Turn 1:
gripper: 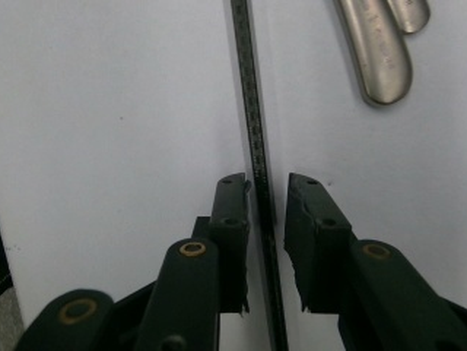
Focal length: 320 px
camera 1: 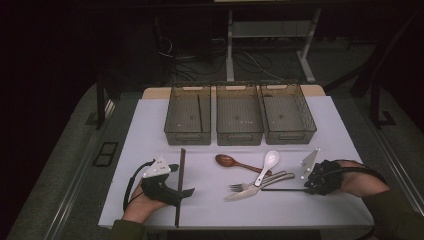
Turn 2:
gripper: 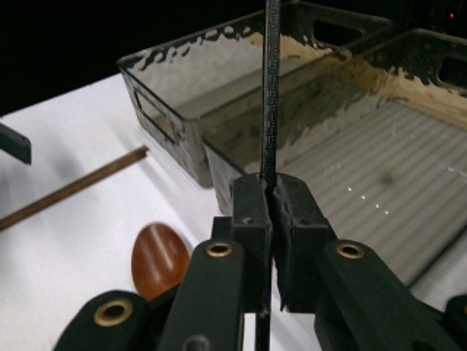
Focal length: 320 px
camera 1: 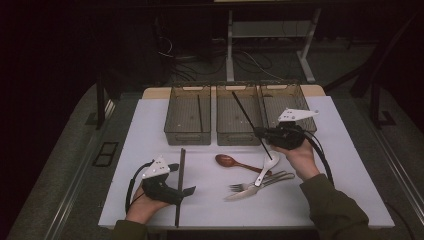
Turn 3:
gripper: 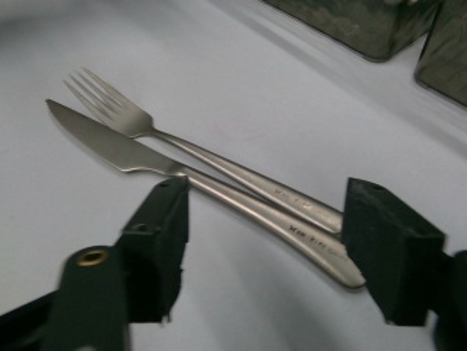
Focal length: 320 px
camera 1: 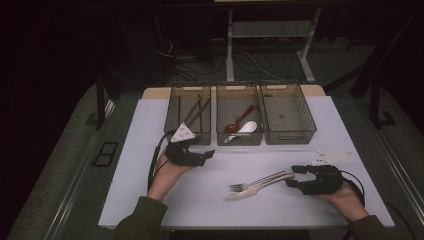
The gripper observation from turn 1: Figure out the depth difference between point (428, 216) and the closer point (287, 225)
22 mm

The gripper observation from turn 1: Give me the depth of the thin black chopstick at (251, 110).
108 mm

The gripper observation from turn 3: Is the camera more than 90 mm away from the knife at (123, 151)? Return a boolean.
True

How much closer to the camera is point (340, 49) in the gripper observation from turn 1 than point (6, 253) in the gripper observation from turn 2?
156 mm

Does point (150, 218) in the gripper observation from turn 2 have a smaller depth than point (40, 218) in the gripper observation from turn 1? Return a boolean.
False

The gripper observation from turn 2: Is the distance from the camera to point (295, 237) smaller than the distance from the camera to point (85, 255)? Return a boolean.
True

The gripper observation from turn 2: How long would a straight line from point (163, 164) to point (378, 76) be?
234 mm

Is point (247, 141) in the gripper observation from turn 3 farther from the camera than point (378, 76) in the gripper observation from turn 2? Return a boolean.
False

